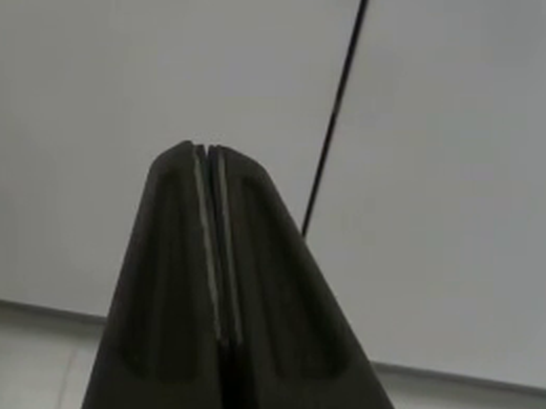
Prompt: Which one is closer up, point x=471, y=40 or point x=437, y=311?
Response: Point x=471, y=40.

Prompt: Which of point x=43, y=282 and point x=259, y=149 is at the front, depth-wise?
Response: Point x=259, y=149.

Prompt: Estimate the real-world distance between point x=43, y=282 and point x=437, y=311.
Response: 372mm.

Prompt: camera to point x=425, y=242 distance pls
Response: 580mm.

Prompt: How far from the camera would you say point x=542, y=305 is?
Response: 622mm.

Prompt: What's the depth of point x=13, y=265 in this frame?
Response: 643mm.

